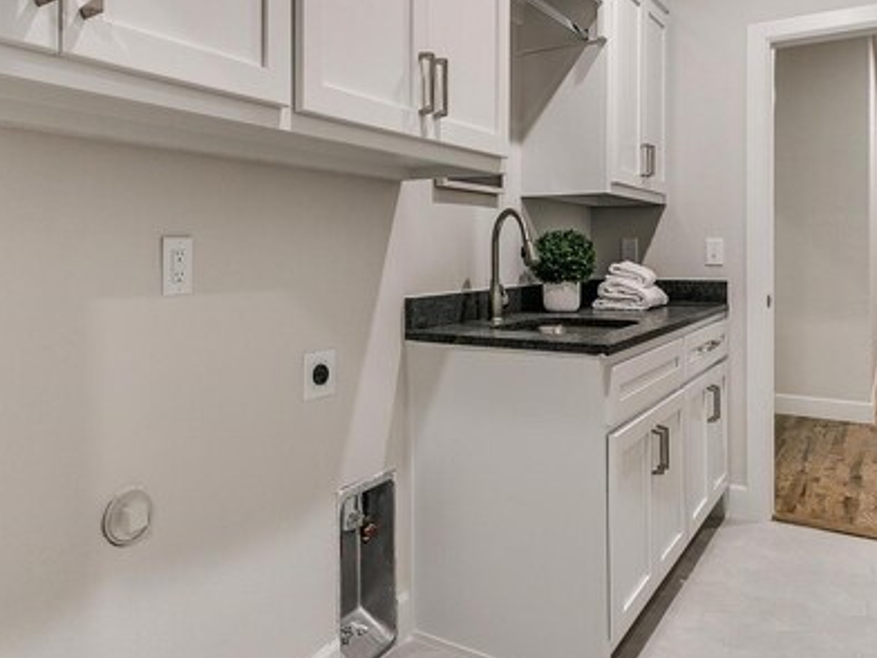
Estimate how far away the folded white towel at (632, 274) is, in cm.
269.1
